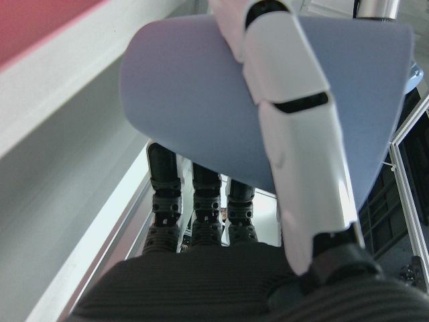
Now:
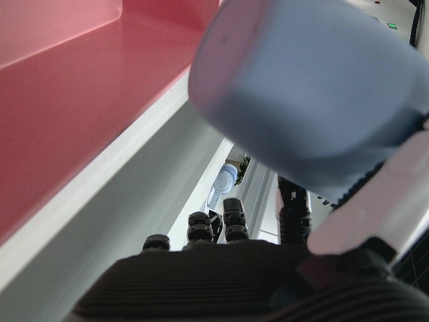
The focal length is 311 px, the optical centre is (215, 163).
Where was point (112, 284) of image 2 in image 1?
on the gripper
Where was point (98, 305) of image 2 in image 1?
on the gripper
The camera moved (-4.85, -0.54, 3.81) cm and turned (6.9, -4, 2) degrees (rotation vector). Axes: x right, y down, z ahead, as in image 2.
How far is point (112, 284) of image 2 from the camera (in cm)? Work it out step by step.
Same point in image 1: it moves with the camera, so can't triangulate
Depth by eye ≈ 7.9 cm
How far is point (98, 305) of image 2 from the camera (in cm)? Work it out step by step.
Same point in image 1: it moves with the camera, so can't triangulate
Depth by eye ≈ 7.2 cm
